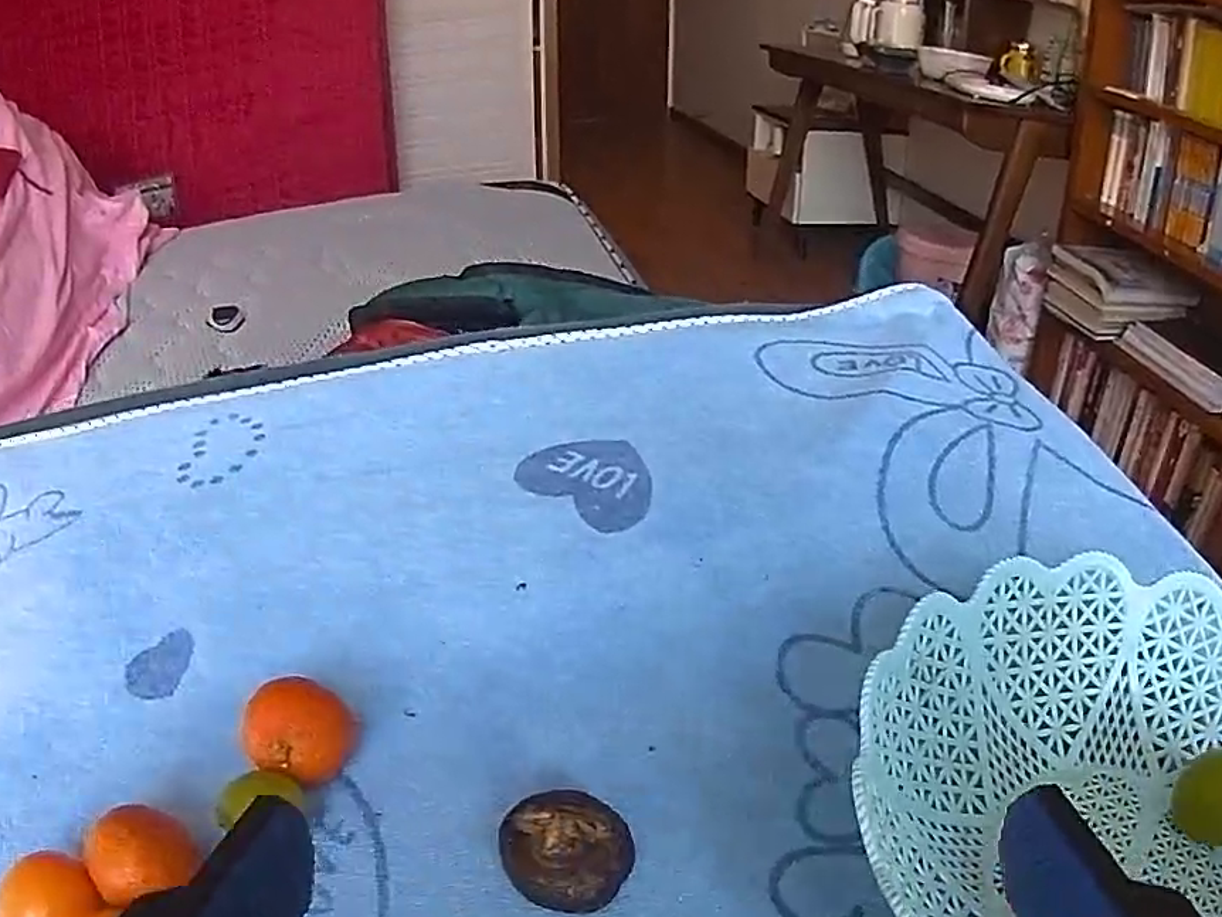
Determine the physical width of the dark brown fruit @ [566, 853]. Use a full sentence. Answer: Side to side, the width of the dark brown fruit @ [566, 853] is about 4.0 centimetres.
Could you check which is nearer to the camera, the basket @ [1086, 681] or the dark brown fruit @ [566, 853]? Use a full sentence. Answer: Of the dark brown fruit @ [566, 853] and the basket @ [1086, 681], the one nearer the lens is the dark brown fruit.
Straight-line distance, the small green fruit @ [1219, 790] to the basket @ [1086, 681]? Use a full sentence. Answer: distance from the small green fruit @ [1219, 790] to the basket @ [1086, 681] is roughly 6.9 centimetres
Camera distance of the small green fruit @ [1219, 790]? Use a full sentence. Answer: The camera's distance to the small green fruit @ [1219, 790] comes out to 24.5 centimetres.
